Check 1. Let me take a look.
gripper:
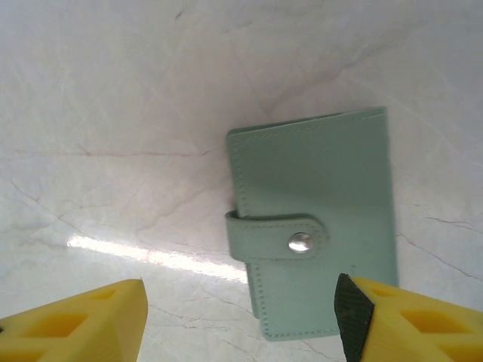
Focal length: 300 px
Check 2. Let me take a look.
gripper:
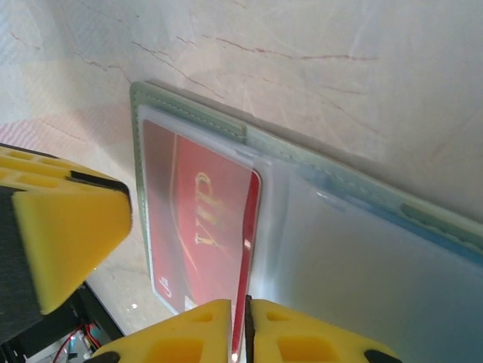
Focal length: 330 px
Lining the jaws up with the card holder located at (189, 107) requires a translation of 1.6cm left and 4.9cm up.
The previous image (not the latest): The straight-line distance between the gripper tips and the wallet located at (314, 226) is 5.7cm.
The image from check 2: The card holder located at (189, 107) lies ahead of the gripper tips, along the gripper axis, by 4.1cm.
